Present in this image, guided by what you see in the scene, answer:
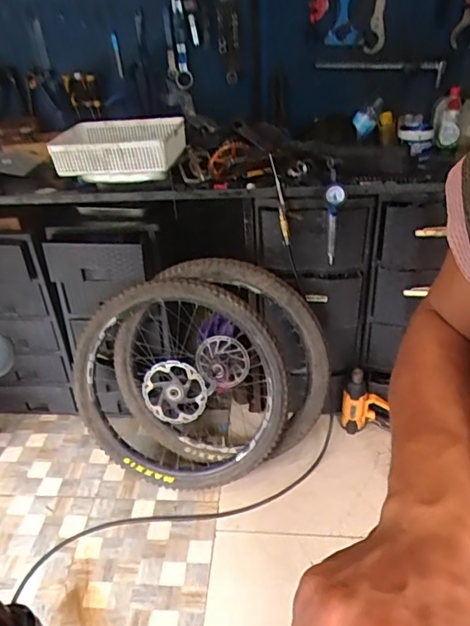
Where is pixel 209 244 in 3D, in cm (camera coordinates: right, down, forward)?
(-8.2, -21.7, 156.6)

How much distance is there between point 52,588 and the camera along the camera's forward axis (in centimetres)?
138.7

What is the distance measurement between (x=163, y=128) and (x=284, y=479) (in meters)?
1.163

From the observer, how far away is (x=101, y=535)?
1.484 metres

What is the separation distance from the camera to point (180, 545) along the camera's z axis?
145.6 centimetres

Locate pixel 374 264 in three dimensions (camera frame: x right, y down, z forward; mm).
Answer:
(416, -144, 1482)

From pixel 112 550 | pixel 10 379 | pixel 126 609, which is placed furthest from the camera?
pixel 10 379

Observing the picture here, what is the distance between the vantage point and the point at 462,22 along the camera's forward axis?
1.425 m

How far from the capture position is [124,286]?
5.417 ft

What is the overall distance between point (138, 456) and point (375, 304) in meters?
0.904

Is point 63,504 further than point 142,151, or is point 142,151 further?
point 63,504

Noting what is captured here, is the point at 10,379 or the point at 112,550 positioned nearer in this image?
the point at 112,550

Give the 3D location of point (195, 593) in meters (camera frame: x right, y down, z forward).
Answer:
(-0.107, 0.748, 1.326)

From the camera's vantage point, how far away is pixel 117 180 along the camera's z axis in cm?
141.7

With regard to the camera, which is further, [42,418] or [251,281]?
[42,418]

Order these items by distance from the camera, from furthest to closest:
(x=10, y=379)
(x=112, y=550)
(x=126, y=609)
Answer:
(x=10, y=379)
(x=112, y=550)
(x=126, y=609)

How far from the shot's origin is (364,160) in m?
1.377

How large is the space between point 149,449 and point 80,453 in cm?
24.5

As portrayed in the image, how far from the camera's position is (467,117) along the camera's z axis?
59.82 inches

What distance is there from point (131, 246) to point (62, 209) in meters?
0.268

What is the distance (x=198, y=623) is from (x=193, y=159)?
1261 millimetres

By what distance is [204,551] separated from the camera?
141.5cm

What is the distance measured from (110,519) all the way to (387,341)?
104.5 centimetres
